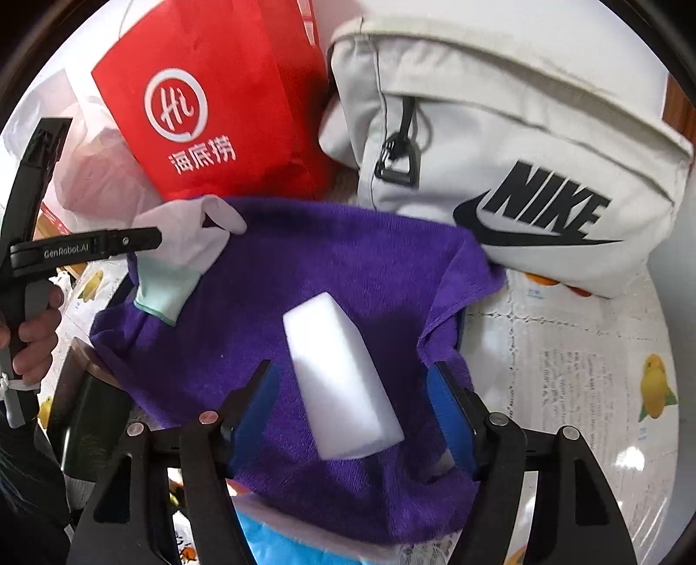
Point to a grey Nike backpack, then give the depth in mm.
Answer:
[522, 152], 122 mm

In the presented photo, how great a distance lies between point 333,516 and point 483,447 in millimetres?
88

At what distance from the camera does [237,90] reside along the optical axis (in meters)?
0.157

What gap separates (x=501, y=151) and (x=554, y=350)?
5.74 inches

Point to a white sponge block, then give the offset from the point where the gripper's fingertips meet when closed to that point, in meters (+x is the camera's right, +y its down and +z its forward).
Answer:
(339, 383), offset (-0.007, 0.002, -0.017)

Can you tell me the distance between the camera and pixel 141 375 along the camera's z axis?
0.183 meters

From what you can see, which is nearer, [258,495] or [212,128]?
[258,495]

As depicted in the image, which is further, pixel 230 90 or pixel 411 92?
pixel 230 90

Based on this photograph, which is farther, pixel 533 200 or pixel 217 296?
pixel 217 296

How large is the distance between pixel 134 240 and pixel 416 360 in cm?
22.3

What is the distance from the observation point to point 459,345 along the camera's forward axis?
0.141m

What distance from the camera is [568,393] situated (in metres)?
0.137

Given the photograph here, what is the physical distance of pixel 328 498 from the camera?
111mm

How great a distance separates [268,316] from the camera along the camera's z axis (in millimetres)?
204

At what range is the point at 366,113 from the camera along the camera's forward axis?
167 millimetres

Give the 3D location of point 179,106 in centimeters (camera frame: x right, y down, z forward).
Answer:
(-16.3, -17.7, 16.3)

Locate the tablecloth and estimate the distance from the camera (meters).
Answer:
(566, 370), 0.147 meters

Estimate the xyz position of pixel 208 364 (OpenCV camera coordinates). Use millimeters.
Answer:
(-115, 56, 187)

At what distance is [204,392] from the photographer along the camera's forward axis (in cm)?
17.4

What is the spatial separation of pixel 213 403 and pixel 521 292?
0.839 ft
